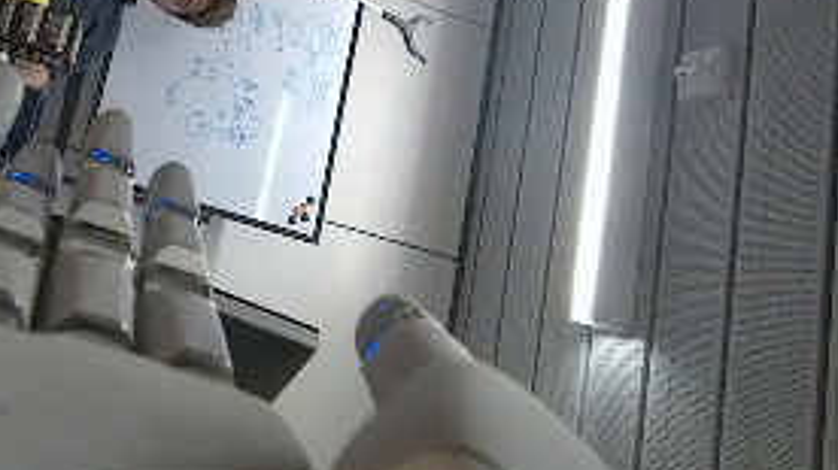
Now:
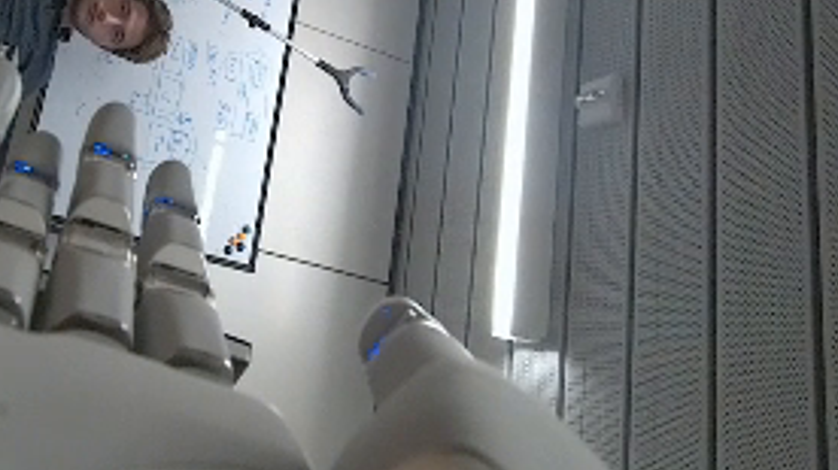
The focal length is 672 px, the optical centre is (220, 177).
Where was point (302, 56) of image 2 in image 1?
[373, 20]
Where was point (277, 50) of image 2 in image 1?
[348, 13]
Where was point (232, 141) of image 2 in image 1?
[297, 108]
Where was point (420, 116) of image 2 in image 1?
[498, 85]
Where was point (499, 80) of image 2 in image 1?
[588, 48]
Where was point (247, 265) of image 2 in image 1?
[312, 236]
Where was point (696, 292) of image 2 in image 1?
[808, 286]
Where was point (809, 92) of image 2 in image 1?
out of view
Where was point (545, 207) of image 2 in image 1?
[635, 187]
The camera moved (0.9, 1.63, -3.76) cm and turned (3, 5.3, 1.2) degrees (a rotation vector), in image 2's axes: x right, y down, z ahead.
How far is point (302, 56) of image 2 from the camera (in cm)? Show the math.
In image 1: (373, 20)
Lens distortion: small, but non-square pixels can throw off triangulation
Depth by eye ≈ 257.0 cm
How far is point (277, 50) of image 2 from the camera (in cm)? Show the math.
In image 1: (348, 13)
Lens distortion: small, but non-square pixels can throw off triangulation
Depth by eye ≈ 233.9 cm
